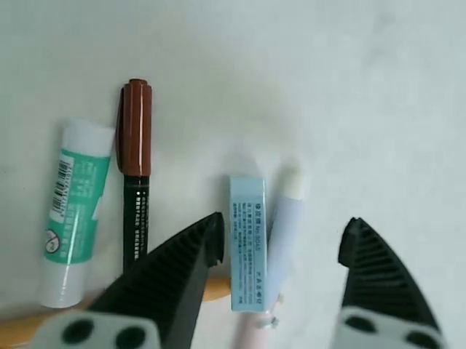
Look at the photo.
how big is the green-and-white glue stick lengthwise
Approximately 8.4cm.
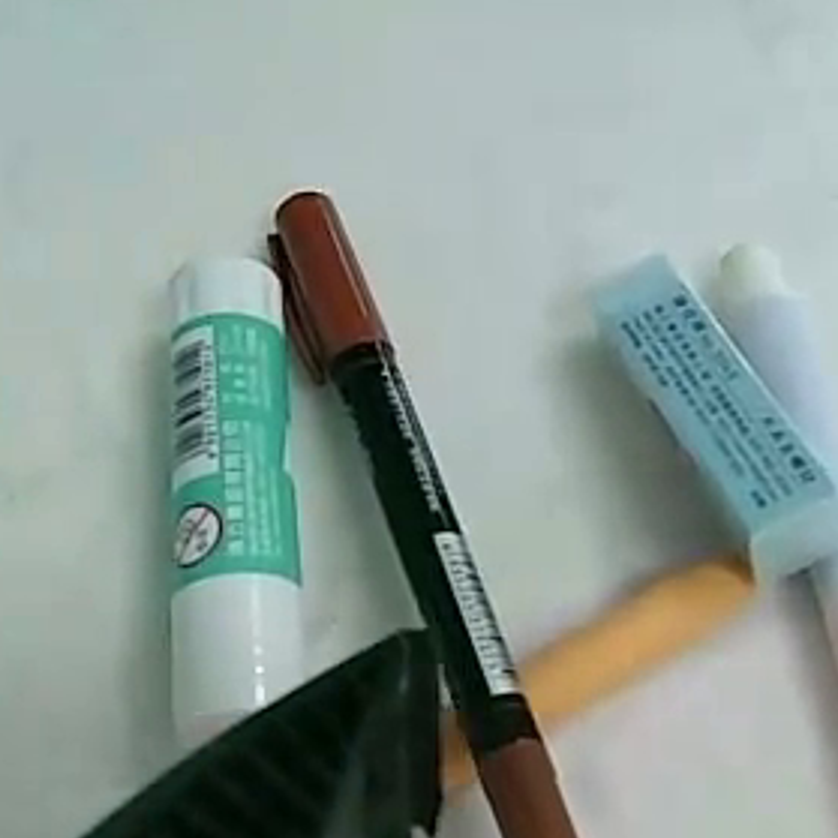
how big is the pale blue eraser lengthwise
Approximately 5.5cm.
